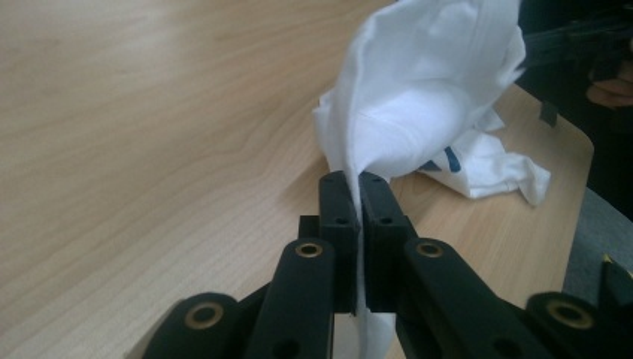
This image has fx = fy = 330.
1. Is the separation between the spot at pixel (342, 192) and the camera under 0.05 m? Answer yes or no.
no
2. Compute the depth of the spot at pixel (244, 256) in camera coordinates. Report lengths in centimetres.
19.6 cm or so.
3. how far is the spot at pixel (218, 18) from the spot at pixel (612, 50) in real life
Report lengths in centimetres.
About 34.4 cm apart.
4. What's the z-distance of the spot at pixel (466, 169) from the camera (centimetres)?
Its depth is about 28.3 cm.
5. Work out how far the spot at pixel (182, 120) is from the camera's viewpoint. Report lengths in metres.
Roughly 0.238 m.
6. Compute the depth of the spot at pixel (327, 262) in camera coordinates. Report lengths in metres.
Maybe 0.069 m.
